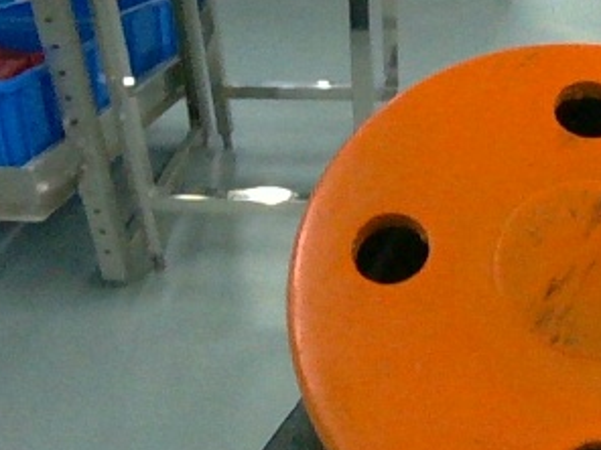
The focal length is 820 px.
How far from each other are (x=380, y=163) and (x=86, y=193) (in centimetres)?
167.8

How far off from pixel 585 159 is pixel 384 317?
0.069 feet

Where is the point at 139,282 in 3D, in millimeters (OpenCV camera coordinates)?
(-339, 124, 1844)

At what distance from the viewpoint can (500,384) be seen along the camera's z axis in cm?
6.4

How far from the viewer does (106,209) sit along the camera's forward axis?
5.614ft

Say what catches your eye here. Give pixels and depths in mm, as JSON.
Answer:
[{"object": "orange cap", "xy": [595, 307], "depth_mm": 62}]

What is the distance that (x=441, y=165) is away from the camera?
0.216ft

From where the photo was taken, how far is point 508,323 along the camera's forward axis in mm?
64

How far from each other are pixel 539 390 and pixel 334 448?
0.057ft

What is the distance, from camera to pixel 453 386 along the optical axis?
65 mm

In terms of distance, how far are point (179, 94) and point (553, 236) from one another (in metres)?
2.228

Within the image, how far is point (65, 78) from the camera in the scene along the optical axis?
1.551m

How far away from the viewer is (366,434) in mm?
66

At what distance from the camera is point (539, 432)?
63 millimetres

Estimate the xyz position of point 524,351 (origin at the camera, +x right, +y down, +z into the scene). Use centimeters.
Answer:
(1.8, 1.0, 6.3)
